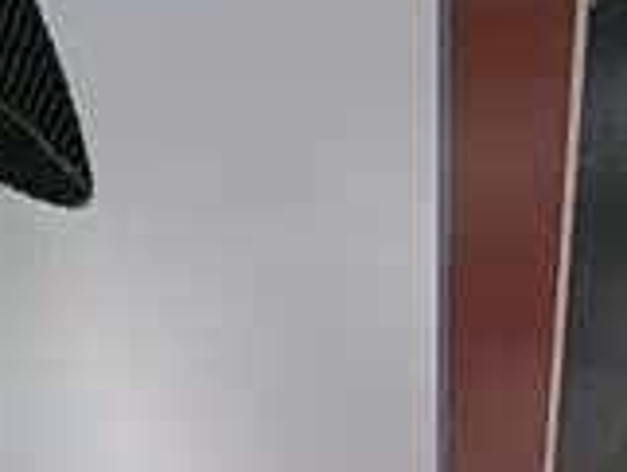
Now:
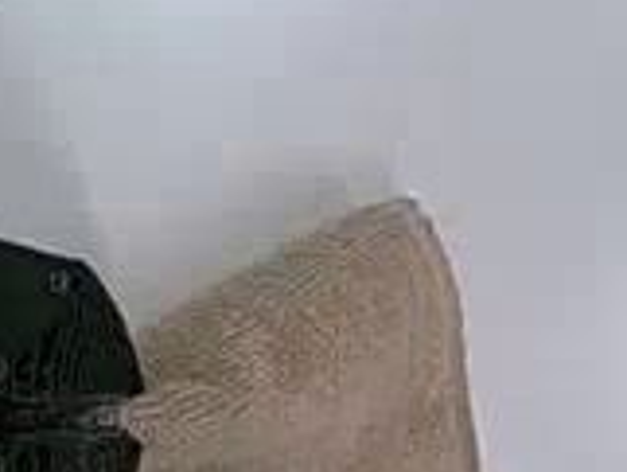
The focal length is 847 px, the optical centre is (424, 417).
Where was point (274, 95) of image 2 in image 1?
out of view
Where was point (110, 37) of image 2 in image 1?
out of view
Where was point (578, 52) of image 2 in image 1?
out of view
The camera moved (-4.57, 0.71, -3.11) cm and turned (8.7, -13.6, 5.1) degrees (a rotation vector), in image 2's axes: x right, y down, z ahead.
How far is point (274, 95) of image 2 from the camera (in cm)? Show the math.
In image 1: out of view, so can't triangulate
Estimated depth: about 27.2 cm
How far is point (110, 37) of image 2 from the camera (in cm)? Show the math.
In image 1: out of view, so can't triangulate
Estimated depth: about 23.0 cm
